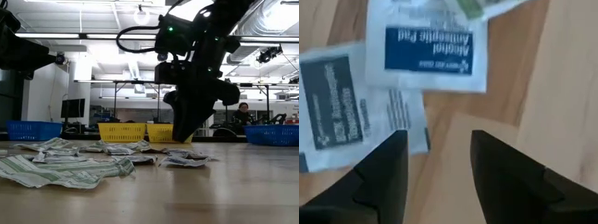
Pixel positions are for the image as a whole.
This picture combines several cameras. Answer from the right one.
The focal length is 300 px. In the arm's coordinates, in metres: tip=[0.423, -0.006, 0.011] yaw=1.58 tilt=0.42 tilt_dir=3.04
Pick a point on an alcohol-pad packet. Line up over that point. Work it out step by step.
Alcohol-pad packet: pixel (427, 43)
Spot straight below the gripper: (437, 135)
Offset right in the image ~ -0.005 m
Offset up in the image ~ 0.037 m
Image right, in the arm's axes = (cos(yaw), sin(yaw)) = (cos(1.58), sin(1.58)) = (-0.009, 1.000)
Image up, in the arm's axes = (-sin(yaw), cos(yaw)) = (-1.000, -0.009)
Move = offset right * image right + offset up * image up = -0.005 * (-0.009, 1.000) + 0.037 * (-1.000, -0.009) = (-0.037, -0.005) m
Target = tip + move = (0.423, -0.006) + (-0.037, -0.005) = (0.386, -0.011) m
Length of the move = sqrt((-0.037)**2 + (-0.005)**2) = 0.037 m
Lined up to begin with (within 0.02 m)? 0.037 >= 0.02, so no
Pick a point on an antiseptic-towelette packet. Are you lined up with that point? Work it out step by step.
Antiseptic-towelette packet: pixel (338, 104)
Spot straight below the gripper: (437, 135)
Offset right in the image ~ -0.041 m
Offset up in the image ~ 0.013 m
Image right, in the arm's axes = (cos(yaw), sin(yaw)) = (cos(1.58), sin(1.58)) = (-0.009, 1.000)
Image up, in the arm's axes = (-sin(yaw), cos(yaw)) = (-1.000, -0.009)
Move = offset right * image right + offset up * image up = -0.041 * (-0.009, 1.000) + 0.013 * (-1.000, -0.009) = (-0.013, -0.041) m
Target = tip + move = (0.423, -0.006) + (-0.013, -0.041) = (0.410, -0.047) m
Length of the move = sqrt((-0.013)**2 + (-0.041)**2) = 0.043 m
Lined up (within 0.02 m)? 0.043 >= 0.02, so no
